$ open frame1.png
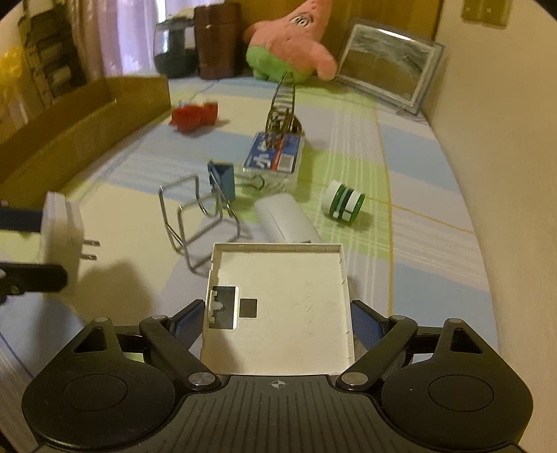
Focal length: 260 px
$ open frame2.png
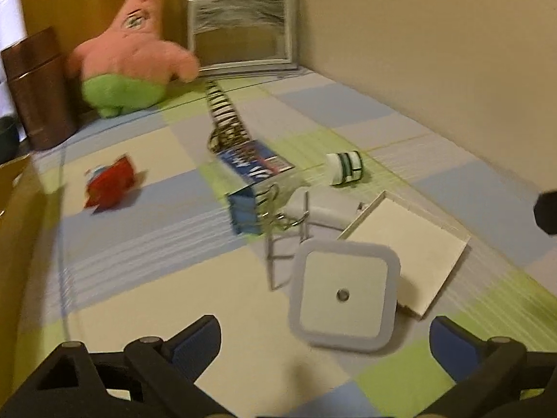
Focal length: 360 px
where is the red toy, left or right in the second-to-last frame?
Left.
